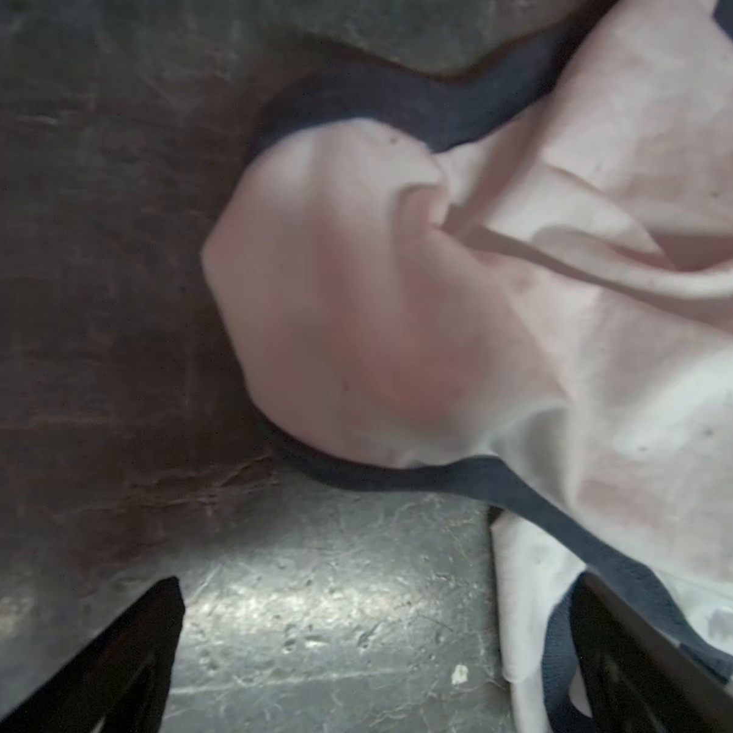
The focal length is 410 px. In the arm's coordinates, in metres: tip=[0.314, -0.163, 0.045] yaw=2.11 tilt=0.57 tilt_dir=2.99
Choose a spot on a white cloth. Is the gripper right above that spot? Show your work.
White cloth: at (631, 296)
Spot straight below the gripper: (328, 534)
Offset right in the picture ≈ 0.074 m
Offset up in the picture ≈ 0.067 m
Picture right, in the arm's axes = (cos(yaw), sin(yaw)) = (cos(2.11), sin(2.11)) = (-0.513, 0.858)
Picture up, in the arm's axes = (-sin(yaw), cos(yaw)) = (-0.858, -0.513)
Move = offset right · picture right + offset up · picture up = 0.074 · (-0.513, 0.858) + 0.067 · (-0.858, -0.513) = (-0.095, 0.029) m
Goal = tip + move = (0.314, -0.163) + (-0.095, 0.029) = (0.219, -0.134) m
Distance to move = √((-0.095)² + 0.029²) = 0.099 m
Lined up (within 0.02 m)? 0.099 ≥ 0.02, so no
